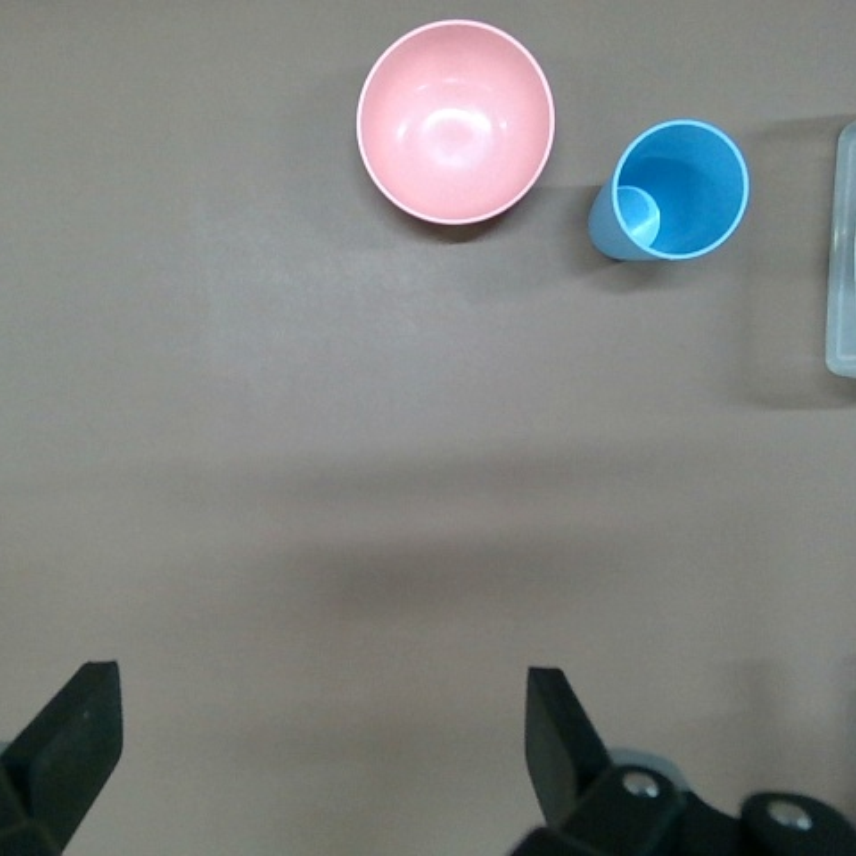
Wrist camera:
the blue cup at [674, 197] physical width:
0.088 metres
